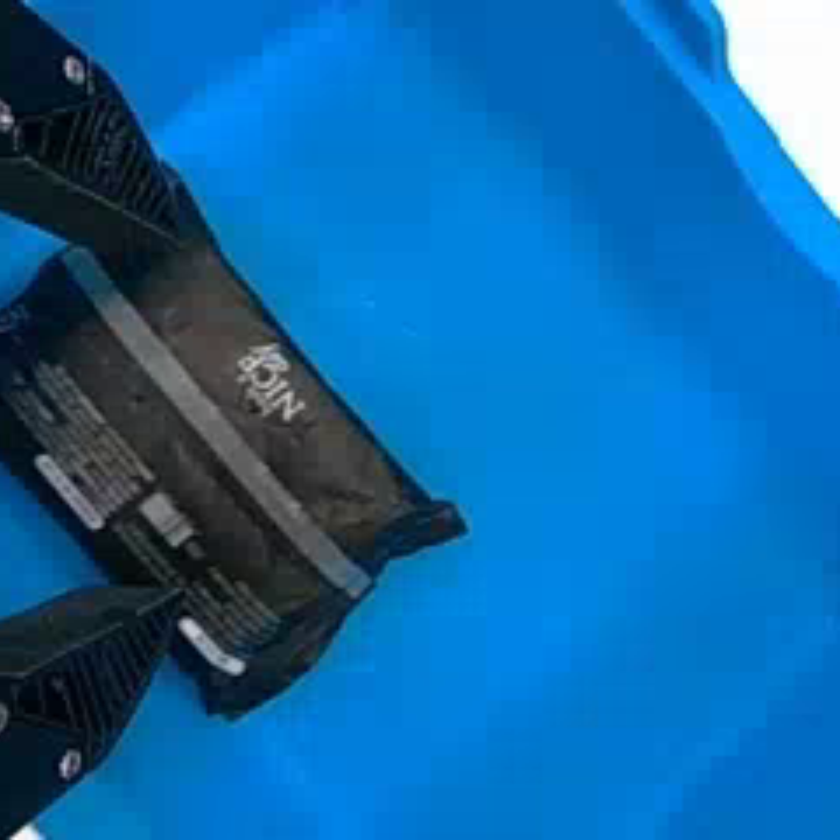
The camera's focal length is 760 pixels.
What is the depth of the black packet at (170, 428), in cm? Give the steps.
Actual span ≈ 12.4 cm
Endpoints: (37, 279), (342, 620)
Apparent span = √((342 − 37)² + (620 − 279)²) = 457 px
Depth = focal length × actual span ÷ apparent span = 760 × 12.4 ÷ 457 = 20.6 cm
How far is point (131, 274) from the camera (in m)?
0.202
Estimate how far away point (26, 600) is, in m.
0.216
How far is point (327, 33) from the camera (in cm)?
24.2
